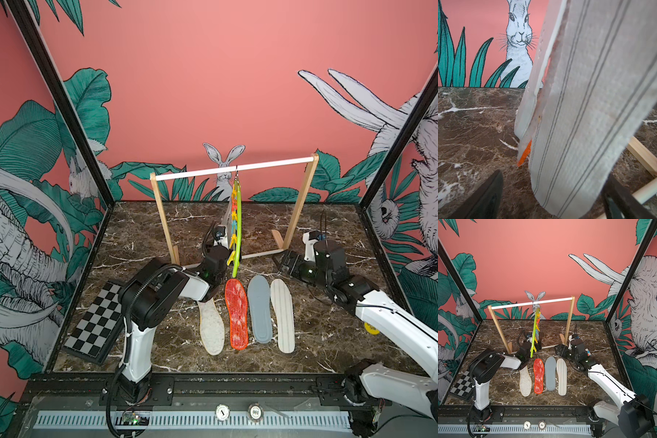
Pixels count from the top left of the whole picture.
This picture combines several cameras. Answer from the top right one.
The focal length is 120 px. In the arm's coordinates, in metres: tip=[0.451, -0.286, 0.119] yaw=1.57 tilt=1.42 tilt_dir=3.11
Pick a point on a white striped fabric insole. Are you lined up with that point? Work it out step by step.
White striped fabric insole: at (595, 94)
Where the gripper would land, going straight down: (536, 218)
Error right in the picture ≈ 0.009 m
Error up in the picture ≈ 0.001 m
Picture right, in the arm's axes = (cos(yaw), sin(yaw)) = (cos(1.57), sin(1.57)) = (0.001, 1.000)
Picture up, in the arm's axes = (-sin(yaw), cos(yaw)) = (-1.000, 0.001)
Move = error right × picture right + error up × picture up = 0.009 × (0.001, 1.000) + 0.001 × (-1.000, 0.001) = (-0.001, 0.009) m
Goal = tip + move = (0.451, -0.286) + (-0.001, 0.009) = (0.450, -0.277) m
Distance to move = √((-0.001)² + 0.009²) = 0.009 m
Lined up (within 0.02 m)? 0.009 < 0.02, so yes
